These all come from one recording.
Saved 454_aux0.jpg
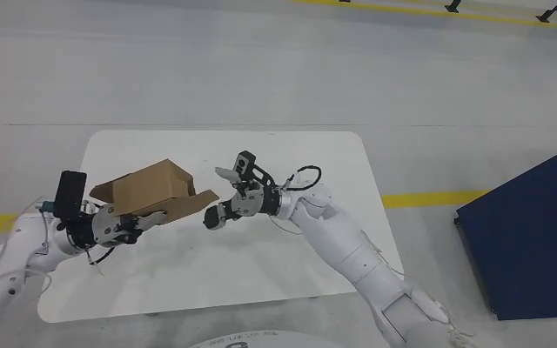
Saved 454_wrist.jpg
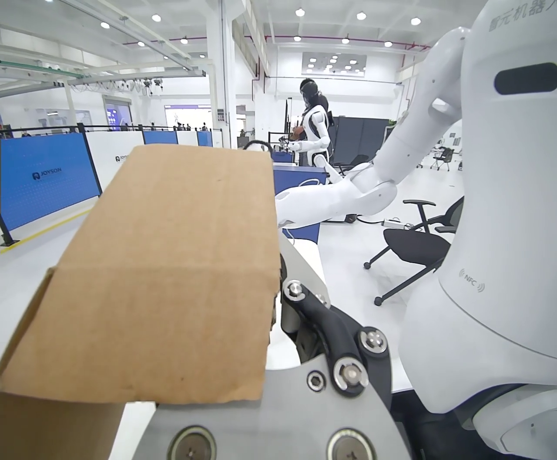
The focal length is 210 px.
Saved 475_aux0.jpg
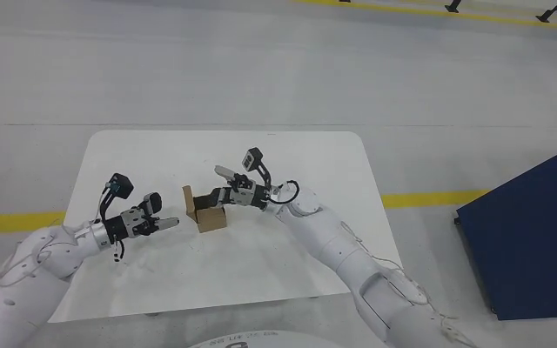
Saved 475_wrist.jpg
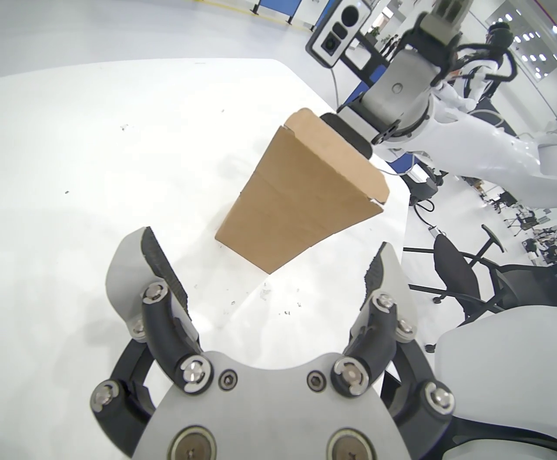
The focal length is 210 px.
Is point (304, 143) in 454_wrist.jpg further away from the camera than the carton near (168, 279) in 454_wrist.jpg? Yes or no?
Yes.
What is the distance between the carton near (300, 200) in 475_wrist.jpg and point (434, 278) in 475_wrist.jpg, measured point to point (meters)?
2.35
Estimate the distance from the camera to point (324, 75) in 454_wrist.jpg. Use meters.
6.52
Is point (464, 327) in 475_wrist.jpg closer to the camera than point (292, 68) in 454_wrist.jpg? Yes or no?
Yes.
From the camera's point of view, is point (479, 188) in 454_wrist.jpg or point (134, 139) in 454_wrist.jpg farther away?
point (134, 139) in 454_wrist.jpg
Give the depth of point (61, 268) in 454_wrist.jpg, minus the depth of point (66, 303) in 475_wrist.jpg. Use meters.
-0.09
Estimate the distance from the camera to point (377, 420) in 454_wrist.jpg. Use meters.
0.05
